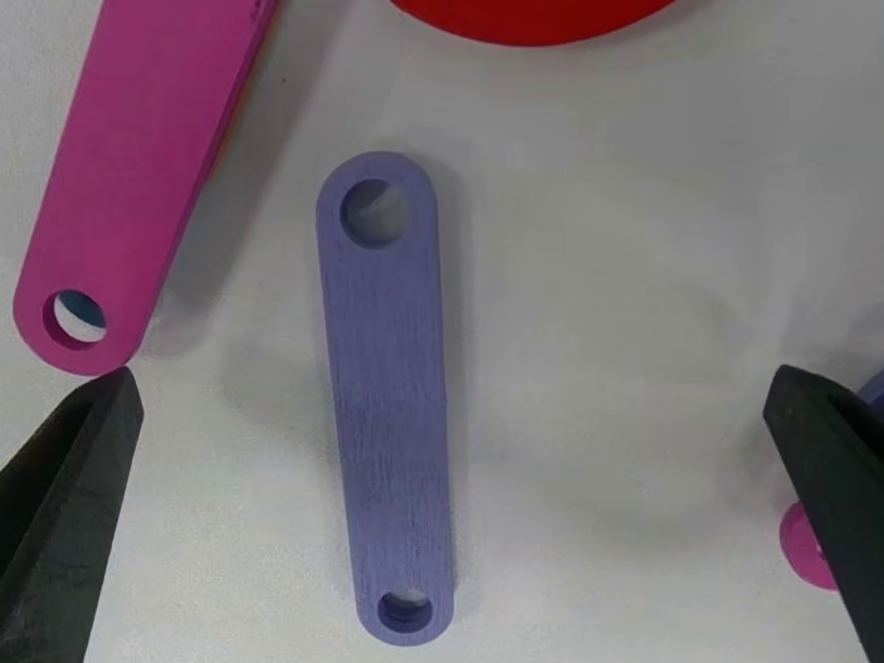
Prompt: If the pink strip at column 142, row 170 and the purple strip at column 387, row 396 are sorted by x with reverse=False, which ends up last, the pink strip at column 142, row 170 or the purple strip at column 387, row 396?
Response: the purple strip

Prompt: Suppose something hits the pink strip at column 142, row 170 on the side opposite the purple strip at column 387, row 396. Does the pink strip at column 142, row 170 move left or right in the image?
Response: right

